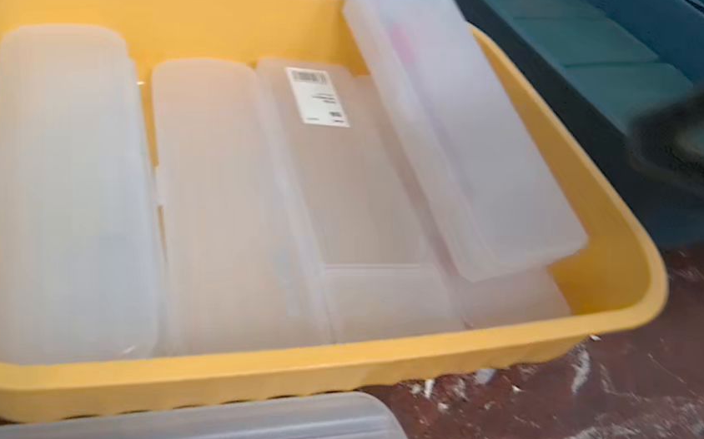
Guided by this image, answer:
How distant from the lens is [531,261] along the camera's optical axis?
0.32m

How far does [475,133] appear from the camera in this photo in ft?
1.12

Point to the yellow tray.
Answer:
(298,381)

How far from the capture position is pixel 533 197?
33.5 centimetres

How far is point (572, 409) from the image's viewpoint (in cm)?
34.3

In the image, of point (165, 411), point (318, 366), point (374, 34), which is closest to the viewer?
point (318, 366)

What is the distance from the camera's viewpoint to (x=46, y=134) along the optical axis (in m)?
0.26

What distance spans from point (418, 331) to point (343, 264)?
47 mm

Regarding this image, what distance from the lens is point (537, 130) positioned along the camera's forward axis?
384mm

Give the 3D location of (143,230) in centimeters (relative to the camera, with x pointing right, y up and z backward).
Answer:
(-9.5, -0.5, -24.4)

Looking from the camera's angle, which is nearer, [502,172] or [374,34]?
[502,172]

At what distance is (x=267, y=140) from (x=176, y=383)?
179 mm

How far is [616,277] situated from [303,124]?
0.612ft

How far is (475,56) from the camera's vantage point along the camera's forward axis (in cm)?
37.2

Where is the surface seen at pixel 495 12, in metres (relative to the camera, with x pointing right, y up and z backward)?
(0.106, 0.152, -0.458)

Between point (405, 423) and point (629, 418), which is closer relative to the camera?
point (405, 423)

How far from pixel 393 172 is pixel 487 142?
5.7 centimetres

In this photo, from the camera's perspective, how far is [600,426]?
34.3 centimetres
